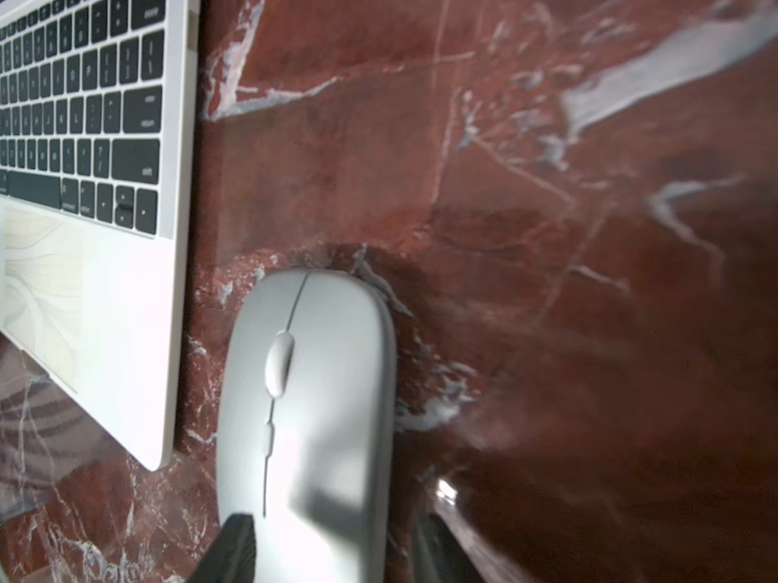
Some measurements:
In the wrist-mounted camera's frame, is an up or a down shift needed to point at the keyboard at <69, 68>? up
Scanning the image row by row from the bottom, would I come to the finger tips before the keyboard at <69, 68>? yes
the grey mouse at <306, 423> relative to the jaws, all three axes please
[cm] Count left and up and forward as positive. 0.7, 1.3, 2.0
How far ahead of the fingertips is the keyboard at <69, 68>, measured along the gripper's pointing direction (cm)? 17.3
